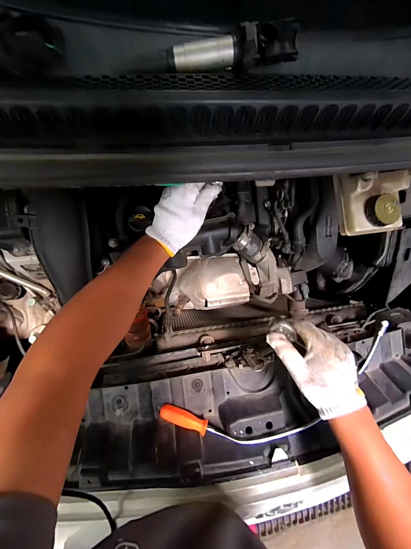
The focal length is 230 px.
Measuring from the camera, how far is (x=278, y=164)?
270 millimetres

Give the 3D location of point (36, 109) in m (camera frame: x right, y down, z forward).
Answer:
(-0.160, -0.155, 0.217)

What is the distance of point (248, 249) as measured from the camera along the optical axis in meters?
0.49

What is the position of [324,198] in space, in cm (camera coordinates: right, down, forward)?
(25.6, -16.4, 49.4)

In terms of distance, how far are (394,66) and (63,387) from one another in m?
0.57

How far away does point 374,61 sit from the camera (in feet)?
0.97

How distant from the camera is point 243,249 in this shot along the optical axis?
0.48 m

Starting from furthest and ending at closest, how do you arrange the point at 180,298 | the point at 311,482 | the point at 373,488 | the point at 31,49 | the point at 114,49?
the point at 180,298, the point at 311,482, the point at 373,488, the point at 114,49, the point at 31,49

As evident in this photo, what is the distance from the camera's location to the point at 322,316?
1.986ft

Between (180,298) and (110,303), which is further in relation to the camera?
(180,298)

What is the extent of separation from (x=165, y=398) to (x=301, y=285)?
0.39 m

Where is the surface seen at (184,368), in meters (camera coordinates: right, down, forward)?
(-0.044, 0.198, 0.484)

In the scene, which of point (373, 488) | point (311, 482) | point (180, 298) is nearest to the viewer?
point (373, 488)

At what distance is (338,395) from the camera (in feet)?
1.02

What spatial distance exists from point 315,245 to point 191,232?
0.31 metres

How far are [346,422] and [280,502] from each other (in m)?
0.23

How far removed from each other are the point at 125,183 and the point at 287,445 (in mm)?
501

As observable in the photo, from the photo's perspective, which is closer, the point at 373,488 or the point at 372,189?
the point at 373,488

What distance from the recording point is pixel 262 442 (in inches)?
16.21

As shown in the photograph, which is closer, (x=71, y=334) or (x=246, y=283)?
(x=71, y=334)

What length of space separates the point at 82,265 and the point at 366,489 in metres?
0.55

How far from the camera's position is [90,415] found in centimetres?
42.0

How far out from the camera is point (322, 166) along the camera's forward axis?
0.916ft
